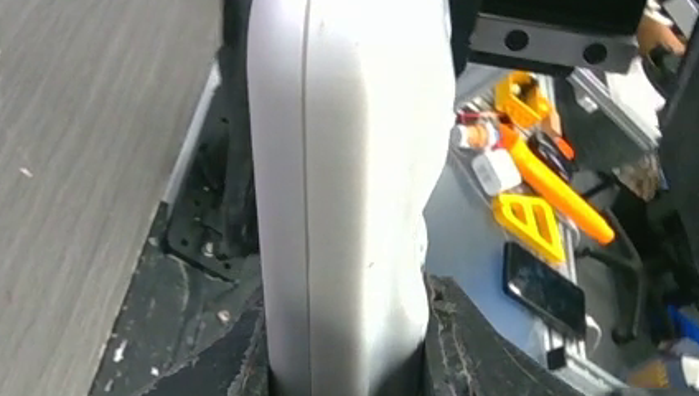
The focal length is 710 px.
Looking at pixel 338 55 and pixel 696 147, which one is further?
pixel 696 147

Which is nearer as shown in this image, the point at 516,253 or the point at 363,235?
the point at 363,235

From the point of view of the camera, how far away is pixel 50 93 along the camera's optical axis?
55.0 centimetres

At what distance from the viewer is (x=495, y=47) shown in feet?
0.579

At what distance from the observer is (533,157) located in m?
0.974

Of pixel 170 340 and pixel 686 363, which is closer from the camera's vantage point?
pixel 170 340

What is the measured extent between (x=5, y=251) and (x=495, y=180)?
60.8 centimetres

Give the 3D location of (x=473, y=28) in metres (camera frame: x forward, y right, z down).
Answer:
(0.166, 0.029, -0.040)

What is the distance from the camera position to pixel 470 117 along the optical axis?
96.3cm

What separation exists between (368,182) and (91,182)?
503mm

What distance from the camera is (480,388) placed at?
82mm

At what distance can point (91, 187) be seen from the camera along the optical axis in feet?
1.763

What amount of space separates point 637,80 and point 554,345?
0.805m

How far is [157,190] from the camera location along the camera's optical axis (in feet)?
1.895

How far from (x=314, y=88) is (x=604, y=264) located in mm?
3073

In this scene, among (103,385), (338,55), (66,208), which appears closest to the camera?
(338,55)

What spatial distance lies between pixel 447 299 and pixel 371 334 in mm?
30

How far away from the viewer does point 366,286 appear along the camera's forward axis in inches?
3.41

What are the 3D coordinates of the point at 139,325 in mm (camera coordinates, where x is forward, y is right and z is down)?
(511, -149, 90)

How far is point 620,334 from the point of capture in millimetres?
2768

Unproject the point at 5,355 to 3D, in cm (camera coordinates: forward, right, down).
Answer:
(44.1, -21.0, 9.6)

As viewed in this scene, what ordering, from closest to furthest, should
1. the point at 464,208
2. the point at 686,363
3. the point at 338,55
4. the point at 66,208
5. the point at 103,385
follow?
the point at 338,55, the point at 103,385, the point at 66,208, the point at 464,208, the point at 686,363

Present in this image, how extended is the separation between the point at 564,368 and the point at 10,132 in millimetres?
637
